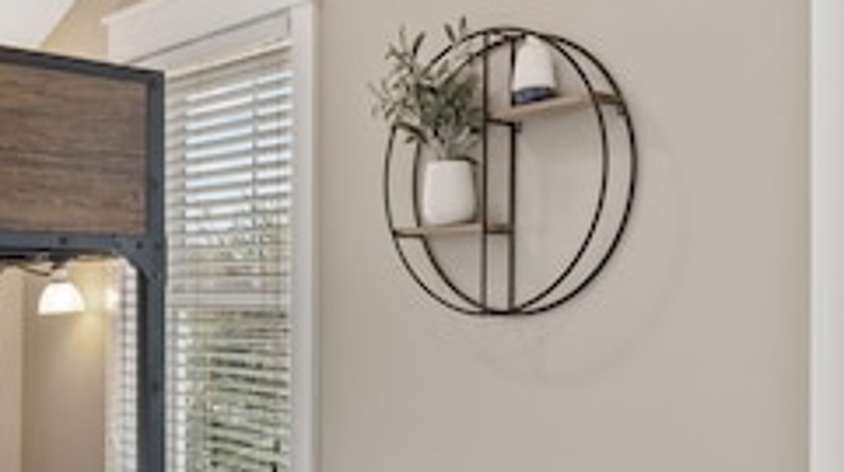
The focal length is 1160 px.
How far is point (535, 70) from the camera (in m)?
2.267
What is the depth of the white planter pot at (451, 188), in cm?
242.0
